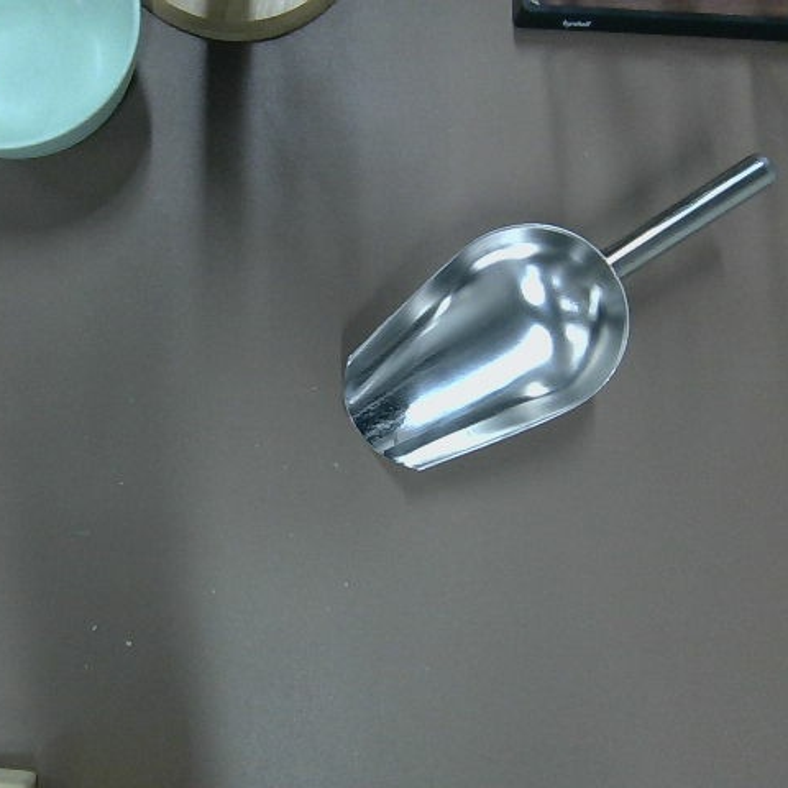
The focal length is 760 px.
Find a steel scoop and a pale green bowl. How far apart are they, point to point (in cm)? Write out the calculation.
Steel scoop: at (514, 335), depth: about 38.5 cm
Pale green bowl: at (4, 77), depth: about 40.8 cm
Difference across the image: about 30.2 cm
Depth difference = 40.8 - 38.5 = 2.3 cm
Straight-line distance = sqrt(difference across the image^2 + depth difference^2) = sqrt(30.2^2 + 2.3^2) = 30.3 cm
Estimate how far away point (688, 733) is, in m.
0.398
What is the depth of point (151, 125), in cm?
41.6
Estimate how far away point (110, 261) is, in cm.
40.9
